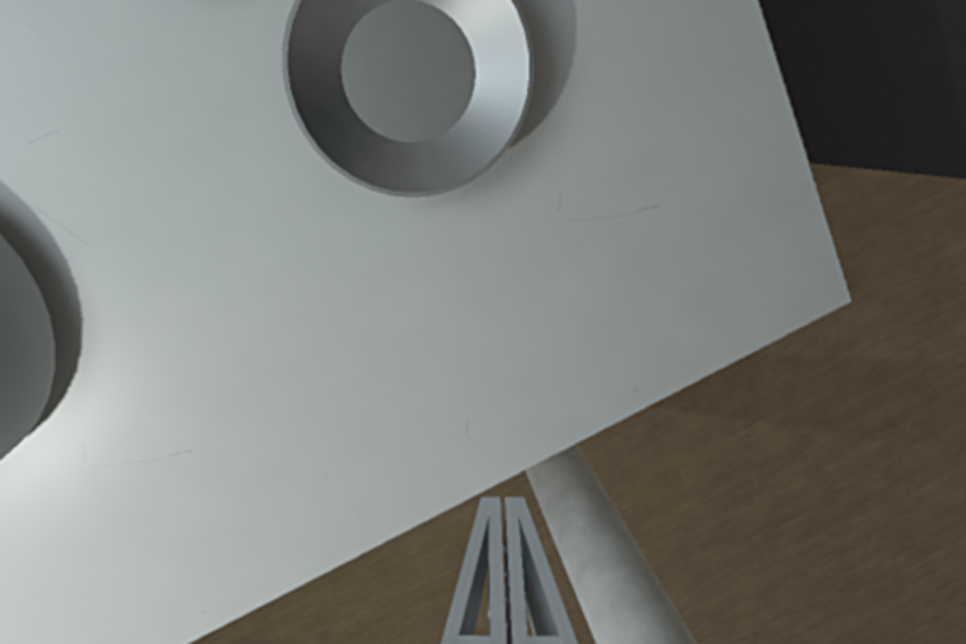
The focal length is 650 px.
How deep is the plate located at (407, 63) relative to the fingertips, in the gripper's pointing direction? Give it in mm. Answer: Roughly 336 mm
How much does the wrist need to advance for the fingertips to be even with pixel (51, 370)? Give it in mm. Answer: Roughly 244 mm
Would you need to slide right to line up with the plate located at (407, 63)? Answer: Nope
How much farther forward along the tool axis is pixel (616, 170) than the fingertips? Give it in mm. Answer: Roughly 342 mm
